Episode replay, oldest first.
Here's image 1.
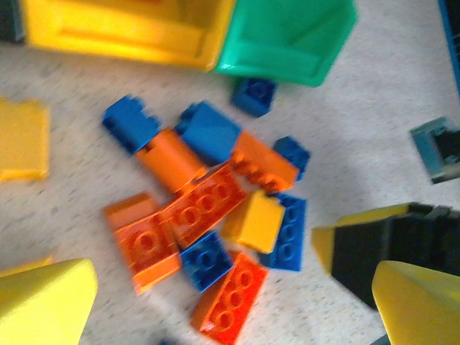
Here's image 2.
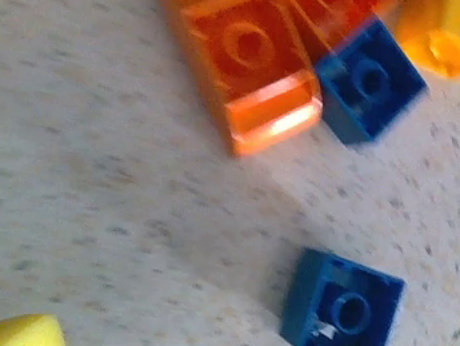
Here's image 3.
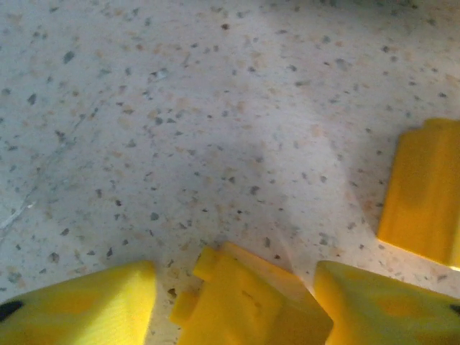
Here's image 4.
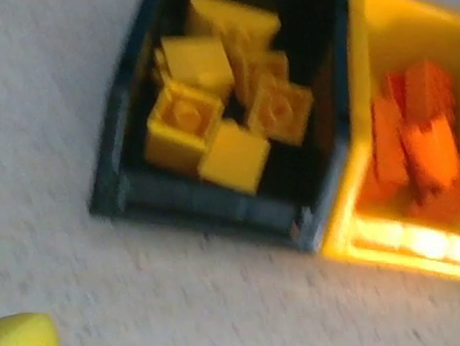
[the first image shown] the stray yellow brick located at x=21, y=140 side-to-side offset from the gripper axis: 4.5 in to the left
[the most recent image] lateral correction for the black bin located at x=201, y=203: 2.3 in to the left
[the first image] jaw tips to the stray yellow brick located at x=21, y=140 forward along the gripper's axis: 2.8 in
